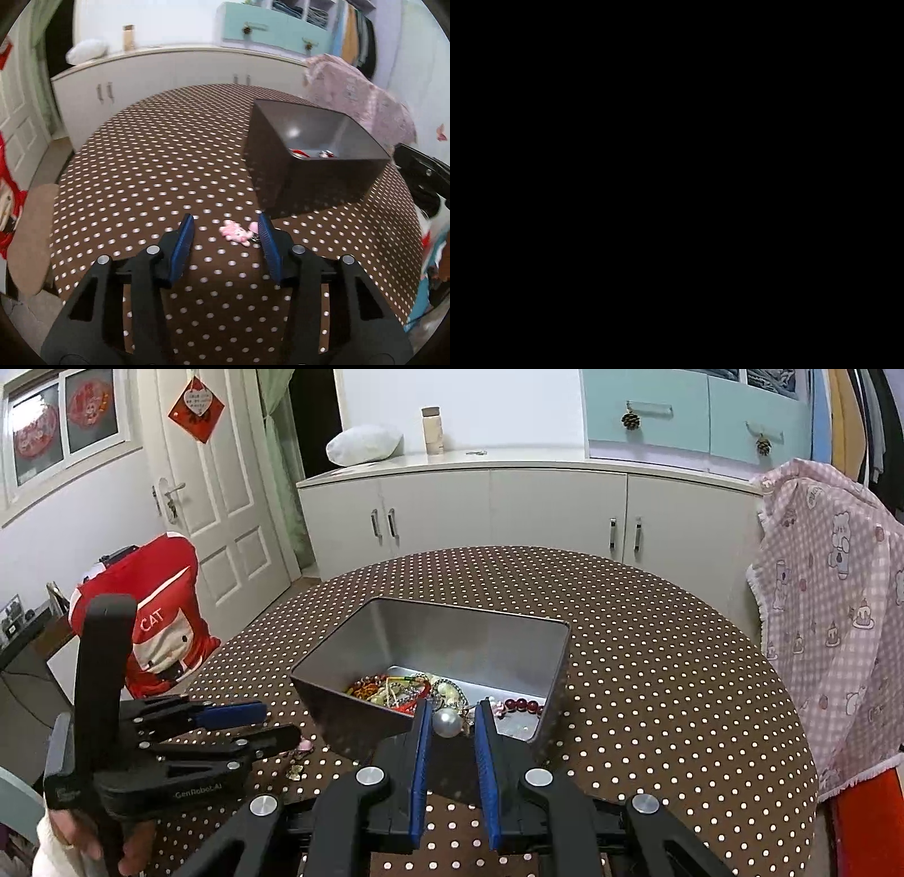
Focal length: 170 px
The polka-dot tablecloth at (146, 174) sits 0.162 meters from the camera.
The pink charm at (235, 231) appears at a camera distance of 0.128 meters.
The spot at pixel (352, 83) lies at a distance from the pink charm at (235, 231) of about 0.931 meters.
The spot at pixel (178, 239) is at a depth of 0.084 meters.
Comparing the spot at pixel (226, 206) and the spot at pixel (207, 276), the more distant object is the spot at pixel (226, 206).
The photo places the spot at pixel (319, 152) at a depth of 0.216 meters.
